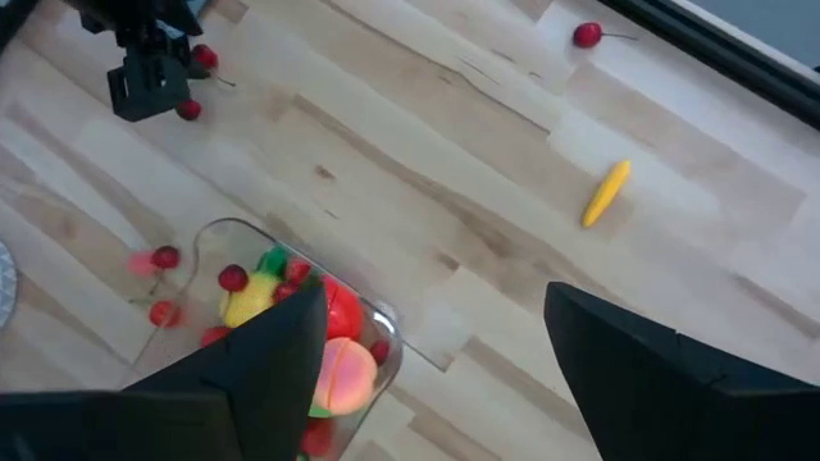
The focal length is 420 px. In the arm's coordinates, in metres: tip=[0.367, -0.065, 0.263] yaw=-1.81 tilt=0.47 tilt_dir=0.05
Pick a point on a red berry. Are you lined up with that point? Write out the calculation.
Red berry: at (232, 275)
Spot straight below the gripper: (463, 277)
Offset right in the picture ≈ -0.186 m
Offset up in the picture ≈ 0.001 m
Picture right, in the arm's axes = (cos(yaw), sin(yaw)) = (cos(-1.81), sin(-1.81)) = (-0.237, -0.972)
Picture up, in the arm's axes = (-sin(yaw), cos(yaw)) = (0.972, -0.237)
Move = offset right × picture right + offset up × picture up = -0.186 × (-0.237, -0.972) + 0.001 × (0.972, -0.237) = (0.045, 0.181) m
New position = tip + move = (0.367, -0.065) + (0.045, 0.181) = (0.412, 0.116) m
Length of the move = √(0.045² + 0.181²) = 0.187 m
Lined up (within 0.02 m)? 0.187 ≥ 0.02, so no
